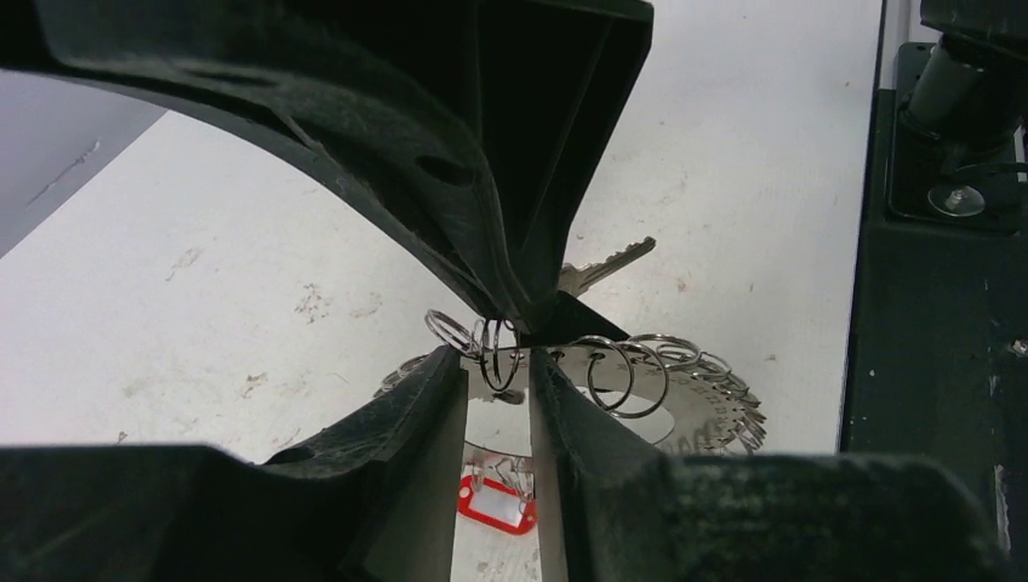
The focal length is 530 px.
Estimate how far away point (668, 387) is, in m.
0.153
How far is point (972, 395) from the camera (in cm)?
27.1
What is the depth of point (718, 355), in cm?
31.1
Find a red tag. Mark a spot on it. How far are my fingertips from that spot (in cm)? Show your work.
Where the fingertips would meet: pixel (493, 357), depth ~ 14.9 cm
Red tag: pixel (493, 506), depth ~ 28.4 cm
Forward = object depth - fingertip depth = 28.4 - 14.9 = 13.5 cm
Right of the fingertips ~ -0.4 cm
Down from the fingertips ~ 9.6 cm
Straight-line distance = sqrt(forward**2 + right**2 + down**2) = sqrt(13.5**2 + (-0.4)**2 + 9.6**2) = 16.6 cm
